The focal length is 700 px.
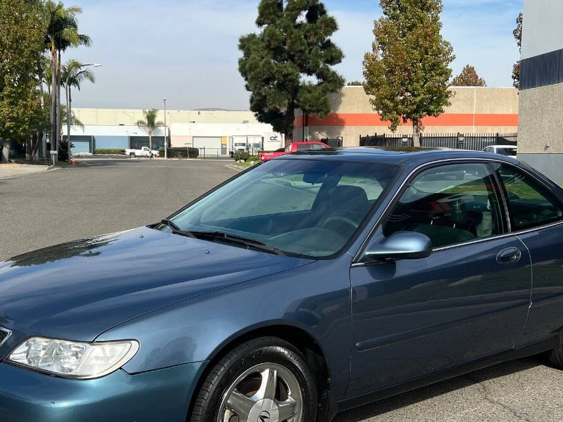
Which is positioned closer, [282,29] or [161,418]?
[161,418]

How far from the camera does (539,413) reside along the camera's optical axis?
407 centimetres

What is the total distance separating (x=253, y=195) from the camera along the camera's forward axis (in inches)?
176

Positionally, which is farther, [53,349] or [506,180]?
[506,180]

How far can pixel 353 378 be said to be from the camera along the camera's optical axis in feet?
11.1

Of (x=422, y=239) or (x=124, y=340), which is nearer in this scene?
(x=124, y=340)

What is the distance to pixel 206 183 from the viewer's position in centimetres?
2554

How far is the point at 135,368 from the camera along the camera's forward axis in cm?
266

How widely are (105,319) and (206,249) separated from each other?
3.09 feet

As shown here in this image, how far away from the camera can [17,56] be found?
40579mm

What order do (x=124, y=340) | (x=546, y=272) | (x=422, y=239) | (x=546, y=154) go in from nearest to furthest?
(x=124, y=340)
(x=422, y=239)
(x=546, y=272)
(x=546, y=154)

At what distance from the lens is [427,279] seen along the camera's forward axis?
363 centimetres

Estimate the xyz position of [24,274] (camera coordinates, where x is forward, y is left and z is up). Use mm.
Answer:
(3421, 1288, -317)

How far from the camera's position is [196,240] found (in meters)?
3.85

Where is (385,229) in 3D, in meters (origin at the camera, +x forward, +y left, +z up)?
(3.66, -0.54, -0.09)

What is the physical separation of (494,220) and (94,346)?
8.44 ft

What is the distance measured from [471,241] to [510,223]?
412mm

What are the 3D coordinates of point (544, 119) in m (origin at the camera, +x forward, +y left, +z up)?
(23.31, -8.58, 2.97)

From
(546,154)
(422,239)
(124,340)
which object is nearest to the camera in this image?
(124,340)

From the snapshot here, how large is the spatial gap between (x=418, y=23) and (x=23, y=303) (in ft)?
118

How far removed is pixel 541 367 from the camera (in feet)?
16.0

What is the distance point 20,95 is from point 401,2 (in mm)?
22822

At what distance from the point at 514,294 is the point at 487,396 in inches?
27.1
